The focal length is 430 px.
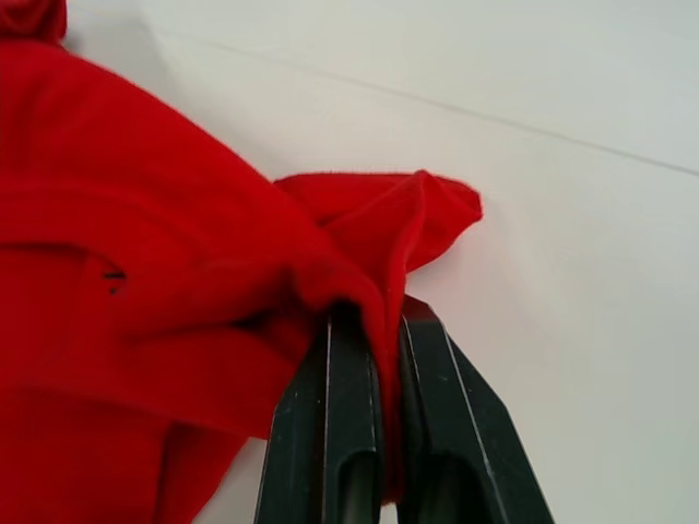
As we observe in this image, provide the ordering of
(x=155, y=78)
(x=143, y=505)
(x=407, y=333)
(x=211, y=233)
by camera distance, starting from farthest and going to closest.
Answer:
(x=155, y=78)
(x=211, y=233)
(x=143, y=505)
(x=407, y=333)

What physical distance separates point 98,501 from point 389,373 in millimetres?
91

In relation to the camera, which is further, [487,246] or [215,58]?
[215,58]

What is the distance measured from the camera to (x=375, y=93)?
185 millimetres

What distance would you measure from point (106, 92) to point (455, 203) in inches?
5.48

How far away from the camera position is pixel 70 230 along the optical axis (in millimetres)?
147

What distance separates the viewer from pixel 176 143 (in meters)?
0.149

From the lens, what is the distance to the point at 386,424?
0.063m

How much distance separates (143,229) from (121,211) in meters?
0.014

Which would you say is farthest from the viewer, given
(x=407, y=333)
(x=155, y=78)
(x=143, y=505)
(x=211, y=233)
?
(x=155, y=78)

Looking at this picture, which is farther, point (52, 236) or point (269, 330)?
point (52, 236)

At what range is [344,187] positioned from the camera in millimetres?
139

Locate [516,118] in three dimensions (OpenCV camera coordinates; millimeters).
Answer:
(69, -58, 175)

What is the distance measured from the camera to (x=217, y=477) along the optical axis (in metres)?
0.107

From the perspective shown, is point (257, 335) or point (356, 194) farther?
point (356, 194)

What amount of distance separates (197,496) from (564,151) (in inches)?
6.68

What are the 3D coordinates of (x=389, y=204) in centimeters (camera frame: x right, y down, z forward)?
(1.1, -1.5, 11.7)

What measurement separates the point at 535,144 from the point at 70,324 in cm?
17.4

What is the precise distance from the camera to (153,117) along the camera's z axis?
15.6cm

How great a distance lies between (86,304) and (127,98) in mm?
81

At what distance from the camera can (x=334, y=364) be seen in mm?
64

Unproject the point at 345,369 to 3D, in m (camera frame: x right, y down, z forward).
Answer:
(0.000, 0.016, 0.063)

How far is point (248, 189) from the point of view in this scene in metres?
0.134
